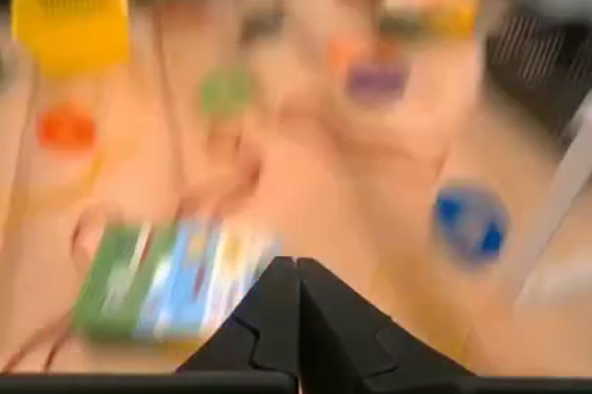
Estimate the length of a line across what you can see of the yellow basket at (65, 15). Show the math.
Physical size ≈ 11.6 cm
Endpoints: (12, 28), (126, 1)
Size in pixels = √((126 - 12)² + (28 - 1)²) = 117 px
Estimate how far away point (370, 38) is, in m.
0.512
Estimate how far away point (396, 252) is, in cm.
31.8
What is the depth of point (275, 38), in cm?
52.7
